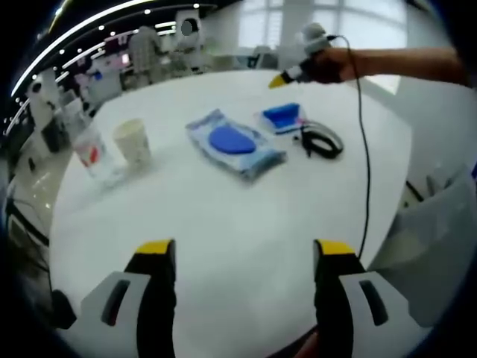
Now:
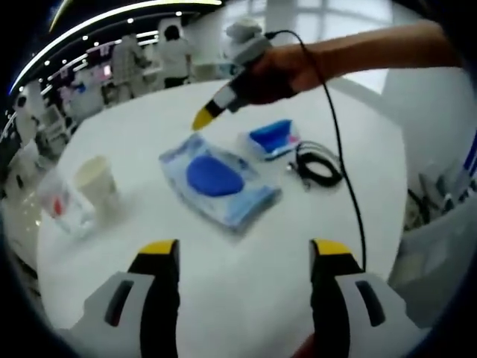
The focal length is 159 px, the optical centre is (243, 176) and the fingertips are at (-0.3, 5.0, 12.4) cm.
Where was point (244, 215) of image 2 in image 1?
[255, 165]
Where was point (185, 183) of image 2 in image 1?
[208, 144]
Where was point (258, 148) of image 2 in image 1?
[270, 123]
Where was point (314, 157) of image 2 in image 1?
[318, 135]
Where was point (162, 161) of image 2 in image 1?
[188, 129]
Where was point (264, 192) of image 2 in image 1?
[273, 153]
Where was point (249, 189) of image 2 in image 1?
[260, 150]
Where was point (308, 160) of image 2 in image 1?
[312, 137]
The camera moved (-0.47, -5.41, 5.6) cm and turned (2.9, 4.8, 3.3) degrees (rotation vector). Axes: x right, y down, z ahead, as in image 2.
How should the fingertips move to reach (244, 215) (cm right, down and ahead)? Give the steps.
Same point in image 1: (255, 165)
Lens distortion: small
With the camera's turn undone = (255, 165) rotated by (-2.9, -4.8, -3.3) degrees = (241, 173)
Shift in y = 173 − 215 = -42 px
Pixels from centre = 173 − 176 = -3 px
Depth = (focal length × move down − pixels from centre × move ahead) ÷ shift = (159 × (-5.41) − (-3) × 5.6) ÷ (-42) = (-860.19 − (-16.8)) ÷ (-42) = -843.39 ÷ (-42) = 20.1 cm
Right of the camera ≈ 0.1 cm
Down from the camera ≈ 5.1 cm
Offset = (right, down, depth) − fingertips = (0.1, 5.1, 20.1) − (-0.3, 5.0, 12.4) = (0.4, 0.1, 7.7) cm
Is that point where the fingertips would close? no
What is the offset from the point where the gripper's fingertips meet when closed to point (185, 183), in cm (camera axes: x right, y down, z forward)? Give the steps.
Same point in image 1: (208, 144)
Lens distortion: small
With the camera's turn undone = (208, 144) rotated by (-2.9, -4.8, -3.3) degrees = (193, 154)
Shift in y = 154 − 183 = -29 px
Pixels from centre = 154 − 176 = -22 px
Depth = (focal length × move down − pixels from centre × move ahead) ÷ shift = (159 × (-5.41) − (-22) × 5.6) ÷ (-29) = (-860.19 − (-123.2)) ÷ (-29) = -736.99 ÷ (-29) = 25.4 cm
Right of the camera ≈ -9.7 cm
Down from the camera ≈ 1.1 cm
Offset = (right, down, depth) − fingertips = (-9.7, 1.1, 25.4) − (-0.3, 5.0, 12.4) = (-9.4, -3.9, 13.0) cm
Is that point where the fingertips would close? no
